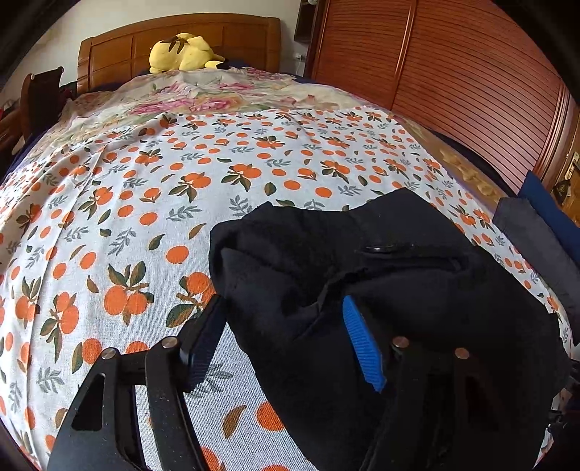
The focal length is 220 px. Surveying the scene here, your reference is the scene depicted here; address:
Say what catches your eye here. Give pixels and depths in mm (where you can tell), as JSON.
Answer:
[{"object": "sheet", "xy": [144, 202], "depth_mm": 213}, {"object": "garment", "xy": [381, 275]}]

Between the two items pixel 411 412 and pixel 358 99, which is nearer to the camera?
pixel 411 412

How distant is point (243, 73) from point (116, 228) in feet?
3.962

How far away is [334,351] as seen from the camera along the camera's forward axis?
9.3cm

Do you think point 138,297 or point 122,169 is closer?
point 138,297

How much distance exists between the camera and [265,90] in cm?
75.2

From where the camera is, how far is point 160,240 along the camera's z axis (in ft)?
0.594

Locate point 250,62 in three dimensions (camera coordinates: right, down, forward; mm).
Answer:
(-234, -1248, 1158)

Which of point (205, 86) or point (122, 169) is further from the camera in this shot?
point (205, 86)

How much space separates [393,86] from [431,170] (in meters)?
0.638

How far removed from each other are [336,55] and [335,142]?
1047 millimetres

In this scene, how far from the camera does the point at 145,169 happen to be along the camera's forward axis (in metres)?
0.260

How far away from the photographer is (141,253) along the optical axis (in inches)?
6.62

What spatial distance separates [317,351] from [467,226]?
0.341m

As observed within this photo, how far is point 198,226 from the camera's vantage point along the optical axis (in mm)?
199

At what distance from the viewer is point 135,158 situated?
0.276m

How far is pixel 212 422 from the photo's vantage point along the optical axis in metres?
0.093

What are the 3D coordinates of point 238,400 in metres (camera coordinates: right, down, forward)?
(-0.027, 0.092, 0.106)
